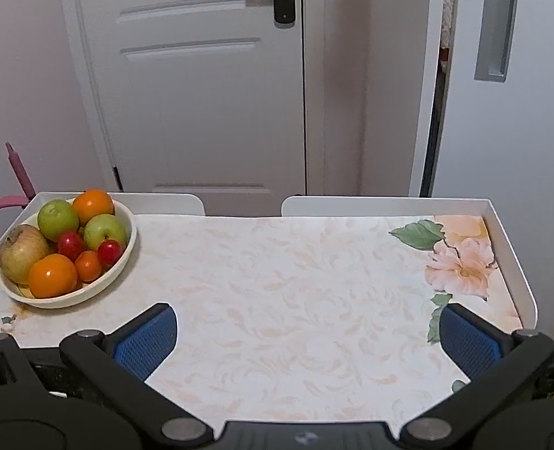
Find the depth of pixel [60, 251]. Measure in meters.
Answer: Looks like 0.450 meters.
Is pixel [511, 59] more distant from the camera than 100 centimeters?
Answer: nope
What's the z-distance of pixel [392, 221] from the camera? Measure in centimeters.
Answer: I'd estimate 52.4 centimeters.
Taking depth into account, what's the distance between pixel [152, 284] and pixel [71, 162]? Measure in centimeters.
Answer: Best guess: 112.7 centimeters.
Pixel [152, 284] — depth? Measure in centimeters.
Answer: Roughly 46.8 centimeters.
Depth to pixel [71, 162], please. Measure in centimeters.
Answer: It's roughly 137.7 centimeters from the lens.
